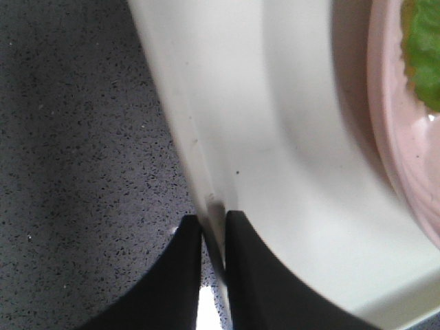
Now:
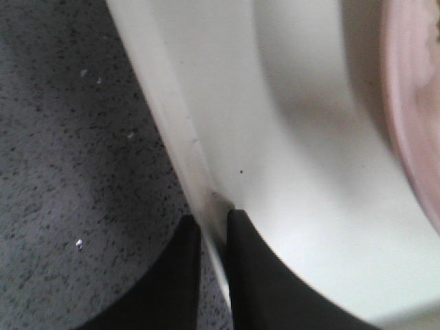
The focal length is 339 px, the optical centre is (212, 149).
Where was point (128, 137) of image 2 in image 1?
[72, 152]
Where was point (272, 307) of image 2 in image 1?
on the gripper
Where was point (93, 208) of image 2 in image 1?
[42, 206]
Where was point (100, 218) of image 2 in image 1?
[47, 214]
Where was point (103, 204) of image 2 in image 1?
[50, 203]
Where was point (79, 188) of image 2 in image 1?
[32, 191]
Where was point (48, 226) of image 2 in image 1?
[4, 222]
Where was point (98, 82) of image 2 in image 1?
[52, 113]
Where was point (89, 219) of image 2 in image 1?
[38, 215]
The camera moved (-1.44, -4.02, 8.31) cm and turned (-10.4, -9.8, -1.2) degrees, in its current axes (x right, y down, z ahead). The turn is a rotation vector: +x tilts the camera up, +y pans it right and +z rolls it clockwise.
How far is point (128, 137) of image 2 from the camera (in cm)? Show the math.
In image 1: (72, 152)
Lens distortion: small
Without the rotation = (72, 152) rotated by (10.4, 9.8, 1.2) degrees = (135, 89)
Parallax in y = 89 - 137 = -48 px
Pixels from centre = 89 - 149 = -60 px
Depth = (focal length * move down - pixels from centre * move ahead) / parallax = (339 * (-4.02) - (-60) * 8.31) / (-48) = (-1362.78 - (-498.6)) / (-48) = -864.18 / (-48) = 18.0 cm
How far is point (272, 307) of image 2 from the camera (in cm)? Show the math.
In image 1: it moves with the camera, so can't triangulate
Estimated depth ~ 6.5 cm
